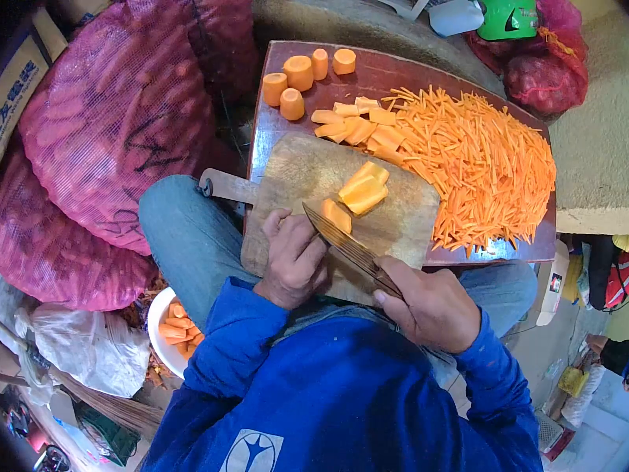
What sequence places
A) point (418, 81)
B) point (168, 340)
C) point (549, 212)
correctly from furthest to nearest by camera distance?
point (168, 340), point (549, 212), point (418, 81)

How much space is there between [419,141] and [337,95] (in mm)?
173

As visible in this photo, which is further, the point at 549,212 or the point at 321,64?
the point at 549,212

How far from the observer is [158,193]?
1.006ft

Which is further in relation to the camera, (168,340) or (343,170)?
(168,340)

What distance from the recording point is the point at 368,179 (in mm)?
350

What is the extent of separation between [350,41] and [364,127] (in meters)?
0.486

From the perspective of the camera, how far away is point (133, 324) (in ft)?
2.304

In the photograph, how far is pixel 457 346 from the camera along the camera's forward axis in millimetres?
211

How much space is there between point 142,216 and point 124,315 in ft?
2.234

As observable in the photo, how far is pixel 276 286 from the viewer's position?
0.301 metres

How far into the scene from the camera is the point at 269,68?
0.380m

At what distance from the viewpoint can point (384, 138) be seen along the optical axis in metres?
0.372

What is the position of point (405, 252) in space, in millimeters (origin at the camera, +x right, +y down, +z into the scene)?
(151, 27, 383)

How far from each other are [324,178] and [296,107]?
5.02 inches

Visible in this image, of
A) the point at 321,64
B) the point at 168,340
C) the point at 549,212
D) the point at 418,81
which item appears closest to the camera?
the point at 321,64

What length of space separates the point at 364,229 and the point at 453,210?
180 mm

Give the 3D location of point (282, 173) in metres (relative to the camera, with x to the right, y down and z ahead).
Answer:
(-0.050, -0.096, 0.361)

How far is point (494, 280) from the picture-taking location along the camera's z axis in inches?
15.77

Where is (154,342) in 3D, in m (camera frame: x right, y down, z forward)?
(-0.556, 0.358, 0.637)

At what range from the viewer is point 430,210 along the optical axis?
1.263ft

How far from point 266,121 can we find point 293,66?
4.29 inches

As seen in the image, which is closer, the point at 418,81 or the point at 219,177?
the point at 219,177
